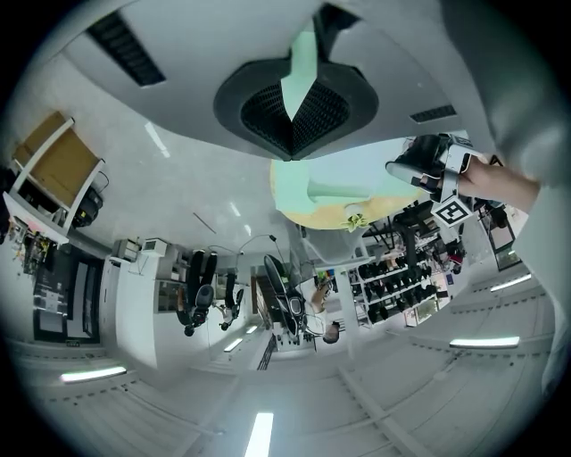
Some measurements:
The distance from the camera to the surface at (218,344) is 10.2 ft.
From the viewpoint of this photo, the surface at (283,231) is 7.3 ft away.
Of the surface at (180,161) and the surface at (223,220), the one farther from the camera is the surface at (223,220).
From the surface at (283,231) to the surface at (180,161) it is 5.6 ft.
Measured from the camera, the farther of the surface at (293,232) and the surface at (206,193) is the surface at (293,232).
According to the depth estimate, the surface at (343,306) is 8.3 ft from the camera.
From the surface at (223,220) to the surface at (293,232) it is 3.2 ft.
